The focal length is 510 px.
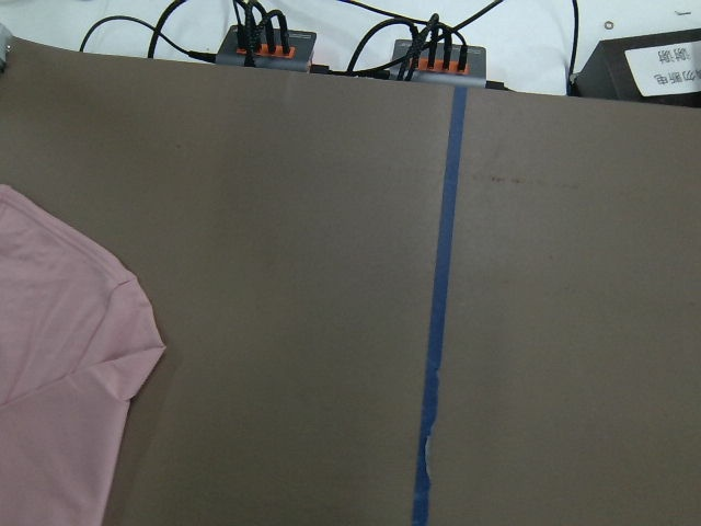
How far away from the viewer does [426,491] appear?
1.064 ft

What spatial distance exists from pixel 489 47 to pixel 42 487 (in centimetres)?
55.1

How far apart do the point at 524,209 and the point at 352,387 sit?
0.181m

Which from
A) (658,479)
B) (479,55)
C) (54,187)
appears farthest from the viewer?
(479,55)

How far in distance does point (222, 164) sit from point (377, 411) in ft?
0.718

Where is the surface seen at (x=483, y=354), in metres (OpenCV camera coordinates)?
(0.090, 0.064, 0.347)

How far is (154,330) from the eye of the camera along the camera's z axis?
1.180 feet

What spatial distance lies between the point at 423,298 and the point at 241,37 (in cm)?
32.3

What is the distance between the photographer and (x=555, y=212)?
1.230 feet

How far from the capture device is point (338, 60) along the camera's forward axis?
1.758 feet

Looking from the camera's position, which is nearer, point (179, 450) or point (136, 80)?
point (179, 450)

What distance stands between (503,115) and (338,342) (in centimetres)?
21.9

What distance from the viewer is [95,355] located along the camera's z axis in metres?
0.356

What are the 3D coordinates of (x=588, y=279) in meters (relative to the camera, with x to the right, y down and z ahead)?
(0.168, 0.013, 0.360)

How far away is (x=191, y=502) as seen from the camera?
32.7 centimetres

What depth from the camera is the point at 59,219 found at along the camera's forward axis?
38.7 centimetres

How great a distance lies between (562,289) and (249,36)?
34.7 cm

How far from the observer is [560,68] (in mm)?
525

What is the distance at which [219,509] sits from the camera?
32.5 cm

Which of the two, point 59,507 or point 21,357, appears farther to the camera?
point 21,357

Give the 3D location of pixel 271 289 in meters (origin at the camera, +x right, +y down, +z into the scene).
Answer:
(-0.058, 0.021, 0.366)

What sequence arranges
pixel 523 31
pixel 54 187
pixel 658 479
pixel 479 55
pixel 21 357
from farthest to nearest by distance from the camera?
pixel 523 31 > pixel 479 55 > pixel 54 187 > pixel 21 357 > pixel 658 479
